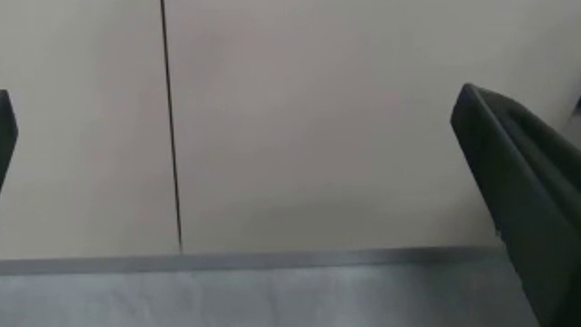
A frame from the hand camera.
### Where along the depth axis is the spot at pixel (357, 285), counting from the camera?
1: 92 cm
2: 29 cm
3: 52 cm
1: 92 cm

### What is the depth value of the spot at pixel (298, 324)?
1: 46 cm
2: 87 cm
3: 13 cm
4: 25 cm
2: 87 cm

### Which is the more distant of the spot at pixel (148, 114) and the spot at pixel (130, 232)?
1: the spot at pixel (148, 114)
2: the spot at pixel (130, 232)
2: the spot at pixel (130, 232)

